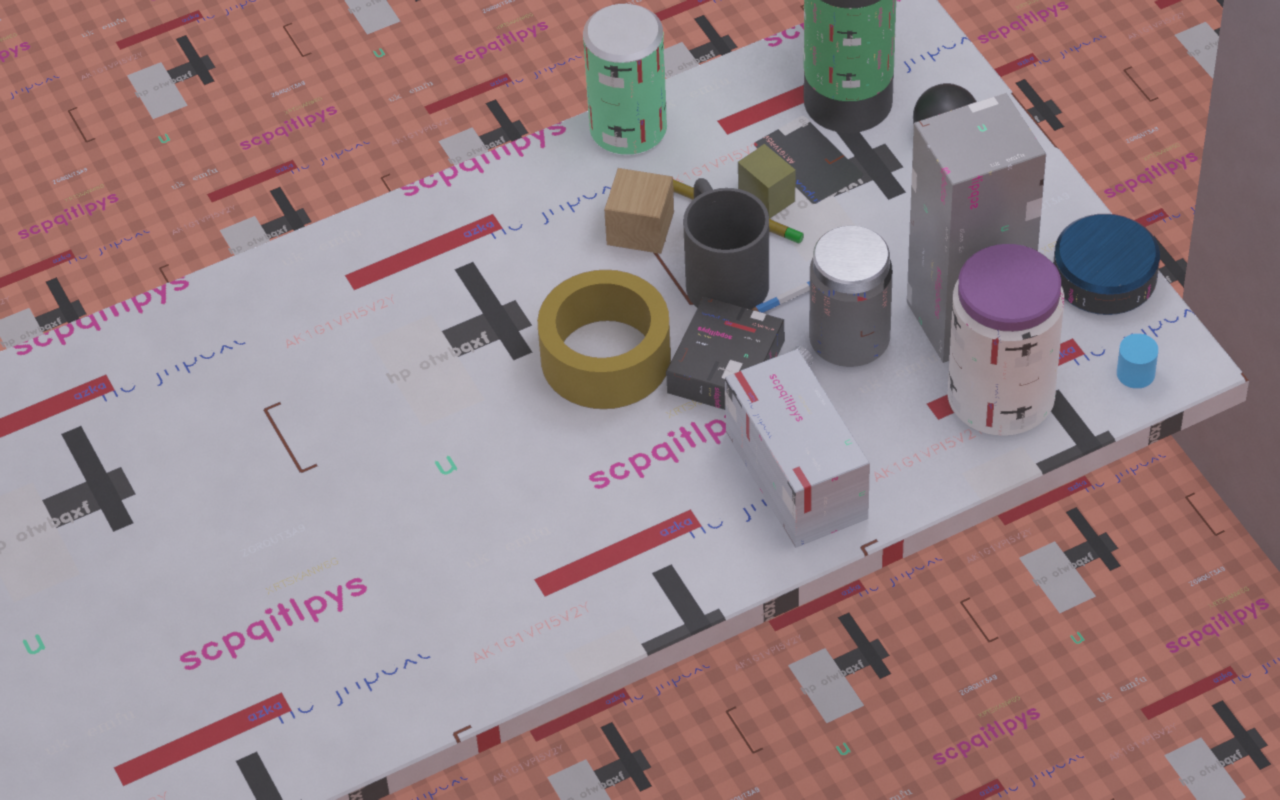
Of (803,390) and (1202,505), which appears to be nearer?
(803,390)

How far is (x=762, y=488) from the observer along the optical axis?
2675 mm

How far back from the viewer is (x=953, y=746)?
357.8 centimetres

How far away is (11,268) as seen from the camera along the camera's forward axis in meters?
4.025

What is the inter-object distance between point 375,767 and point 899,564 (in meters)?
1.277

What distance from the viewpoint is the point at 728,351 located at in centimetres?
273.2

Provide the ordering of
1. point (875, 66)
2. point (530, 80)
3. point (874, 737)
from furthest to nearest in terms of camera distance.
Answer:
point (530, 80) > point (874, 737) > point (875, 66)

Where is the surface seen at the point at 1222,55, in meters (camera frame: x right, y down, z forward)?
(0.566, -0.334, 3.341)

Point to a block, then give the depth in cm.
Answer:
(639,210), 280.4 cm

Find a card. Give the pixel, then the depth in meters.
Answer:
(812, 159), 2.892 meters

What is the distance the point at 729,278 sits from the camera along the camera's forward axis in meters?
2.752

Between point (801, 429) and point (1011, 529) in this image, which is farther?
point (1011, 529)

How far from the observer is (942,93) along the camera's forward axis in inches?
112.51

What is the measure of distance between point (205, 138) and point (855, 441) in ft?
5.595

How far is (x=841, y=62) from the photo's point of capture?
9.326 ft

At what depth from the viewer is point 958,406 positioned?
2703 mm

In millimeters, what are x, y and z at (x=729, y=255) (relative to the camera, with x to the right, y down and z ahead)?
(71, -115, 2730)

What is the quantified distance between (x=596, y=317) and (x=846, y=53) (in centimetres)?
30.3

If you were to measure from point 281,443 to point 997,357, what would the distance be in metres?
0.570
